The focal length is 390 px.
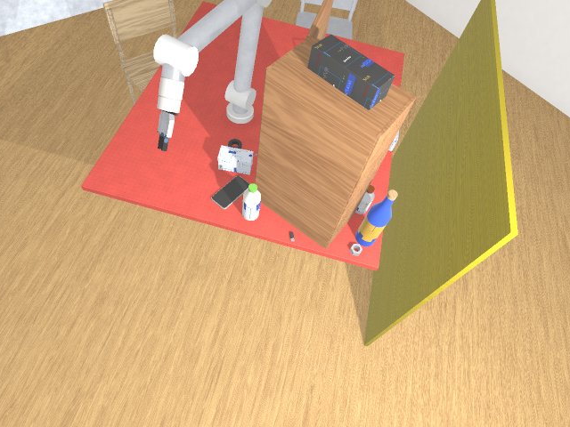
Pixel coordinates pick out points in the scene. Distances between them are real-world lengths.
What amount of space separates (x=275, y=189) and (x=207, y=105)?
62.8 cm

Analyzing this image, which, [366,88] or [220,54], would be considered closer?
[366,88]

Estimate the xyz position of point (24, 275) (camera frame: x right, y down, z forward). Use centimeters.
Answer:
(-146.6, 34.8, 217.3)

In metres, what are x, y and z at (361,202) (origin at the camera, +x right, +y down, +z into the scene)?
(0.289, -0.042, 1.474)

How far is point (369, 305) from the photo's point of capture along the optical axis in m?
2.33

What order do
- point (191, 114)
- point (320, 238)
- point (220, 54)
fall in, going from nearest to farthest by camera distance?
point (320, 238)
point (191, 114)
point (220, 54)

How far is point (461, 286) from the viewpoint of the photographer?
2.47 meters

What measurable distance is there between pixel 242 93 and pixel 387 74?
0.79m

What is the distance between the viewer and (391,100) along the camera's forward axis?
1.00 metres

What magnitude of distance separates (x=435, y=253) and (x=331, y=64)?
0.91 meters

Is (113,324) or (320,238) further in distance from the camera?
(113,324)

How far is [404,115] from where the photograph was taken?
41.09 inches

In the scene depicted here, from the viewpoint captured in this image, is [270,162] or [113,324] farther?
[113,324]

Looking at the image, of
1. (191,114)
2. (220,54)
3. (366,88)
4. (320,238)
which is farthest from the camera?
(220,54)

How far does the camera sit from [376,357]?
217.9 cm

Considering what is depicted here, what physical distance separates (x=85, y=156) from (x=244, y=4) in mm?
1858

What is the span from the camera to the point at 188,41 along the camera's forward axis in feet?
3.85

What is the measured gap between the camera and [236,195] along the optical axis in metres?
1.50

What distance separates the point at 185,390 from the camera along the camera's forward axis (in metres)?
1.97

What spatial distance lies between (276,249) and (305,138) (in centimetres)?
143.5

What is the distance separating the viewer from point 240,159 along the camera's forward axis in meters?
1.50

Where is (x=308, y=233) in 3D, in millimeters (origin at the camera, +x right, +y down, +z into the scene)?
(87, 74, 1434)

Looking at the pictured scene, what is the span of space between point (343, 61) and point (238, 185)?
71.0 centimetres
